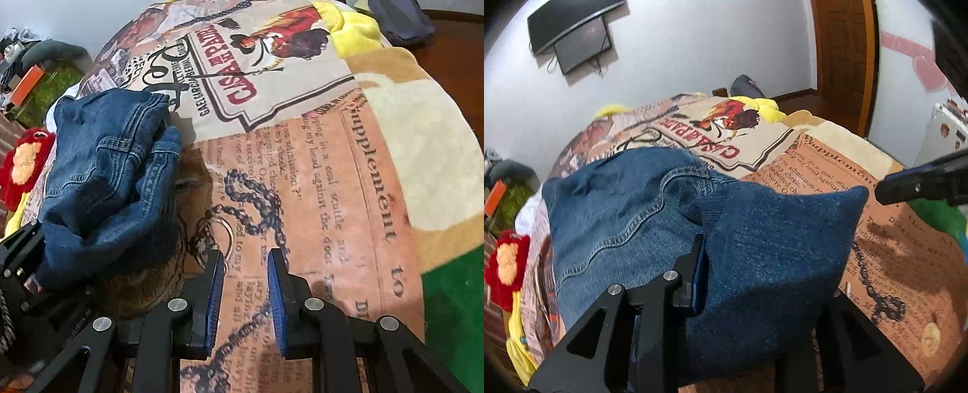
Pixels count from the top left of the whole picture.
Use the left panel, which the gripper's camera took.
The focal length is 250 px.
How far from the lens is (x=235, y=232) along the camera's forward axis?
0.23 metres

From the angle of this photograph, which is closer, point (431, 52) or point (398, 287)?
point (398, 287)

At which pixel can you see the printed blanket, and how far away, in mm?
[346,181], 206 mm

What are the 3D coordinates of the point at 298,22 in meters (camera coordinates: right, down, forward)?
(0.096, -0.297, 0.347)

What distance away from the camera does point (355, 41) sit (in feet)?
0.99

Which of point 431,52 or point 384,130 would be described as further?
point 431,52

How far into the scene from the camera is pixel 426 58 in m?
0.86

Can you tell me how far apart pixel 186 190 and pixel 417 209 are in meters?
0.23

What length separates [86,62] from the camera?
1.40m

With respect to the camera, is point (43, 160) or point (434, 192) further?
point (43, 160)

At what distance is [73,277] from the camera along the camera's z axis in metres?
0.14

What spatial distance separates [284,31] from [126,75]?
415 mm

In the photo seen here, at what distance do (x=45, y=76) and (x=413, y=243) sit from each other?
1930 millimetres

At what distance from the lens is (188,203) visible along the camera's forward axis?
0.26m

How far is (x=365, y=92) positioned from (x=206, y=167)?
7.86 inches

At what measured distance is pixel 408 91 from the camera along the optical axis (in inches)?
8.77

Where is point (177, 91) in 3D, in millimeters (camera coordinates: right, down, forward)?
(-95, -152, 334)

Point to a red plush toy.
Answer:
(25, 164)

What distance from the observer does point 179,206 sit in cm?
26.2
